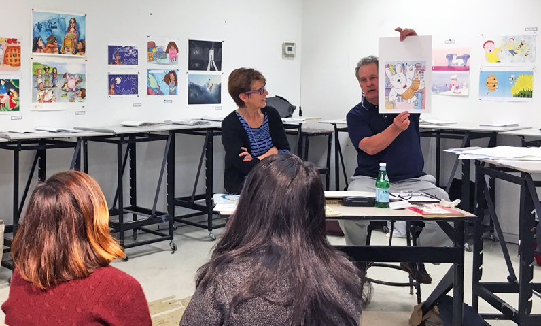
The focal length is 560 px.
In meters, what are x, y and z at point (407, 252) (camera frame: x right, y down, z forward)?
(0.63, 0.41, 2.58)

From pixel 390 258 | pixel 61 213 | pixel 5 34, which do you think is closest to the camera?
pixel 61 213

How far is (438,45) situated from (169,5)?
2365 millimetres

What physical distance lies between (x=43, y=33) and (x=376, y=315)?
302 cm

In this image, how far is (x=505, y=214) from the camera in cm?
466

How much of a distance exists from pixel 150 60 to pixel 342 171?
2.21m

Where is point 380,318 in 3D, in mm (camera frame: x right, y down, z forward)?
(595, 843, 3043)

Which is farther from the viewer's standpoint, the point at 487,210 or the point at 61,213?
the point at 487,210

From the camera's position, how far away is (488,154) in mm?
2699

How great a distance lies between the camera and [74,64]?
4270 millimetres

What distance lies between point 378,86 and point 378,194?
69 cm

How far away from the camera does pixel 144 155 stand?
484 cm

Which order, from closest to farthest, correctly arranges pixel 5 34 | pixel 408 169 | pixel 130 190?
pixel 408 169
pixel 5 34
pixel 130 190

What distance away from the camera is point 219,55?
5.23 m

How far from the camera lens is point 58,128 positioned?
4.12 meters

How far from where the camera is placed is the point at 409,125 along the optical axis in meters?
3.27

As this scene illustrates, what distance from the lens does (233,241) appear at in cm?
134

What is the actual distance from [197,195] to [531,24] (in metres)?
3.14

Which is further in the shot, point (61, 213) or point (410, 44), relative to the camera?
point (410, 44)

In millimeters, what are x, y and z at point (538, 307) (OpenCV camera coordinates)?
(1534, 824, 3213)

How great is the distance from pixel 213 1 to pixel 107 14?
3.55ft

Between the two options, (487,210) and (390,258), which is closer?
(390,258)

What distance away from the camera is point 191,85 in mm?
5055
